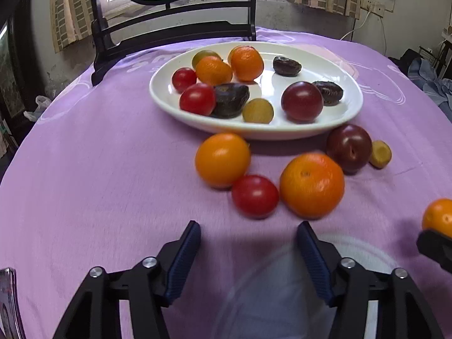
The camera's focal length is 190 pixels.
(1) Does the left side of the frame lie nearer to the white oval plate near (346, 118) than the right side does?
Solution: no
(2) If something were placed exactly halfway between the red tomato near (255, 195) and the small yellow fruit near (380, 154), would it appear to the right of the red tomato near (255, 195)?
Solution: yes
(3) If a card slides sideways across the lens and the red tomato near (255, 195) is still visible after the small yellow fruit near (380, 154) is hidden, which side did the card come from, left or right?
Solution: right
(4) Which side of the frame, right or left, holds the dark plum?
Solution: right
